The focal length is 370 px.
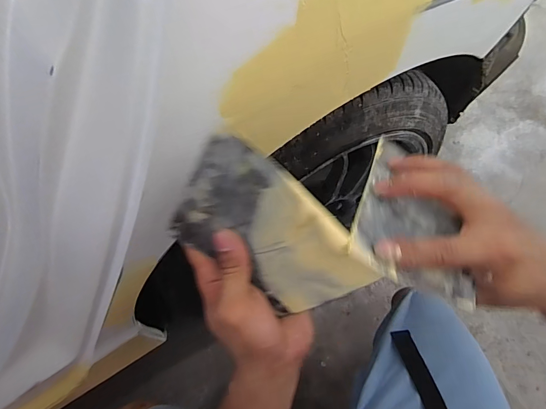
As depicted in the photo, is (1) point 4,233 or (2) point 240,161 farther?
(1) point 4,233

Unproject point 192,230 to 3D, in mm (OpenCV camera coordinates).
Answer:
(-60, 20, 272)

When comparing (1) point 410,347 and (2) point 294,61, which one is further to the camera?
(1) point 410,347

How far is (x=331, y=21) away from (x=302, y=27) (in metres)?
0.027

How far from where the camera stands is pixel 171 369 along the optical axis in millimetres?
949

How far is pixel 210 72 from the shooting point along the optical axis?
259 mm

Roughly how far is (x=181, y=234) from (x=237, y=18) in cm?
15.6

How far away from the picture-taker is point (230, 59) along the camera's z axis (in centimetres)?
25.9

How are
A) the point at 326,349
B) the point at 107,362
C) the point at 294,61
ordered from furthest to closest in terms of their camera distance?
1. the point at 326,349
2. the point at 107,362
3. the point at 294,61

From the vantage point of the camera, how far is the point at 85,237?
1.249 ft

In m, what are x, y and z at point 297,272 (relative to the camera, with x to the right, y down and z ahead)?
(0.017, 0.049, 0.264)

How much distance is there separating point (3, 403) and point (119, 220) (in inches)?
19.60

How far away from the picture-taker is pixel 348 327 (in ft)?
2.968

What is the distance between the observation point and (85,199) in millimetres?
347

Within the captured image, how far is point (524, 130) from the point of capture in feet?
3.648

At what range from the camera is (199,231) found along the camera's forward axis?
0.272 m

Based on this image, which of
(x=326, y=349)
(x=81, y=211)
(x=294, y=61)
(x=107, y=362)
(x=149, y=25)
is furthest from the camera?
(x=326, y=349)

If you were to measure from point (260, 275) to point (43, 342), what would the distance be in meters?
0.439

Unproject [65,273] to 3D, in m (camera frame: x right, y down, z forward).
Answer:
(-0.243, 0.080, 0.429)

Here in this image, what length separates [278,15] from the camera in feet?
0.849

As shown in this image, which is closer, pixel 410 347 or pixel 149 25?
pixel 149 25

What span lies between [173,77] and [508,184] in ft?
3.535

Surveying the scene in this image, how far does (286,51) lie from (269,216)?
0.425 feet
